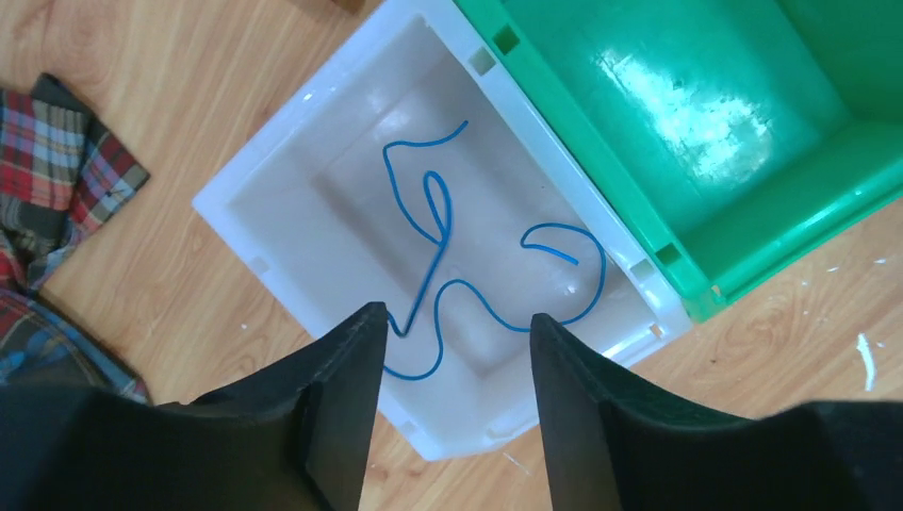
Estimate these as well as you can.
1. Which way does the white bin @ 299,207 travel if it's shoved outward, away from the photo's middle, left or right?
left
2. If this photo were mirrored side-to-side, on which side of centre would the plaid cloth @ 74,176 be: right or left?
right
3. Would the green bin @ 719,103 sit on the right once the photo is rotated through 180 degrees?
no
